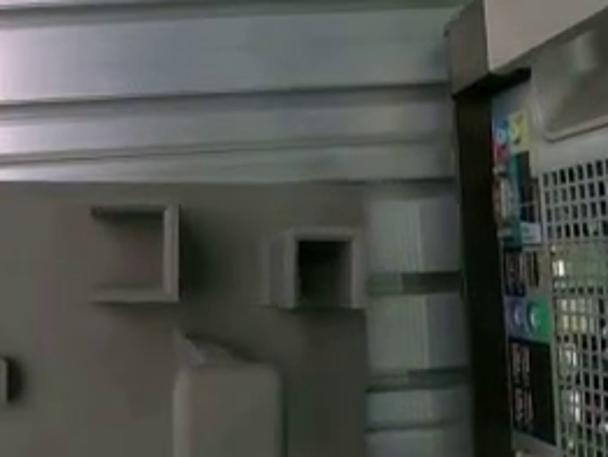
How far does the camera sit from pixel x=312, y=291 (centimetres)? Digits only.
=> 37.0
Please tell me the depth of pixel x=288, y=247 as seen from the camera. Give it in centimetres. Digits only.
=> 33.8
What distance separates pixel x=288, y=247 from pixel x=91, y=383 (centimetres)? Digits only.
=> 10.0
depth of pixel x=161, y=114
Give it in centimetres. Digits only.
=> 37.9
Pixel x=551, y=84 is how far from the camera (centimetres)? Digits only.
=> 33.7
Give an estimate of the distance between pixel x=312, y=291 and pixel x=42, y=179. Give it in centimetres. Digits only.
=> 11.8
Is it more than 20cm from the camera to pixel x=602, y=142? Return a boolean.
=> true
